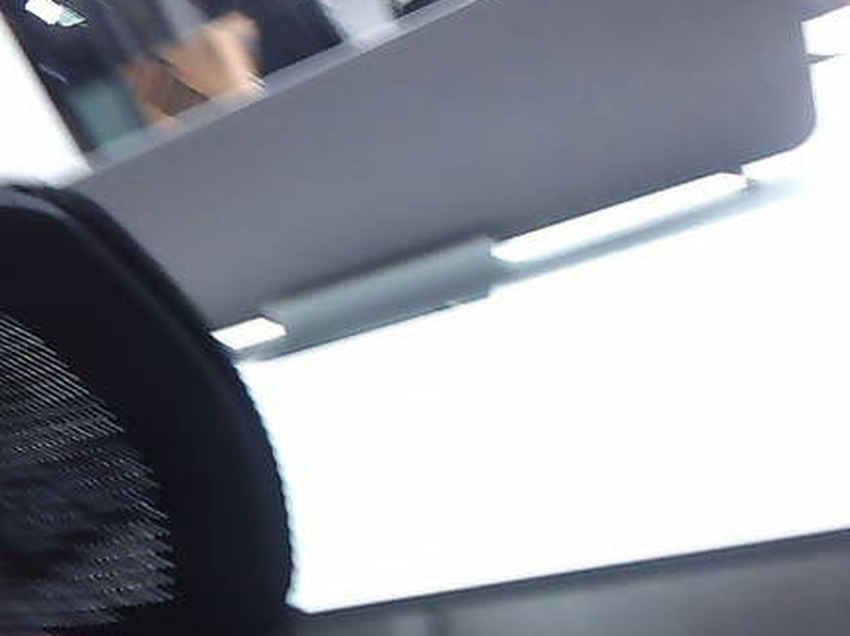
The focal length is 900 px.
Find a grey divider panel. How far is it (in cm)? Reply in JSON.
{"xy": [497, 153], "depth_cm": 123.4}
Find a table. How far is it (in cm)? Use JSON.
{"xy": [633, 407], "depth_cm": 86.5}
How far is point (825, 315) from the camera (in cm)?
87.4
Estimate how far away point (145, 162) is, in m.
1.339
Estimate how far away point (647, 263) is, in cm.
115.3
